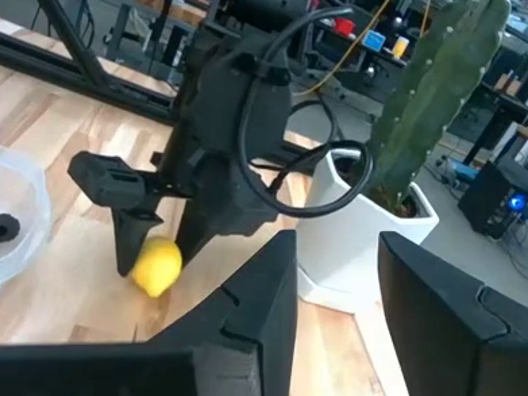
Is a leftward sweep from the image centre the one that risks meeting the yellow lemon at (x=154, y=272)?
yes
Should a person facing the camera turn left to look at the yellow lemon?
no
